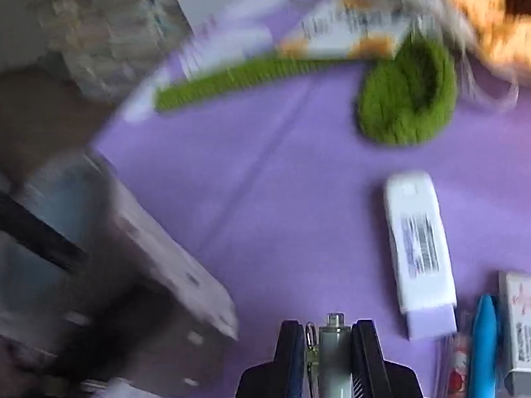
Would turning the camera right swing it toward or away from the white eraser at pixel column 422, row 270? Toward
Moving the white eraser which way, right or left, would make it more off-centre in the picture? Right
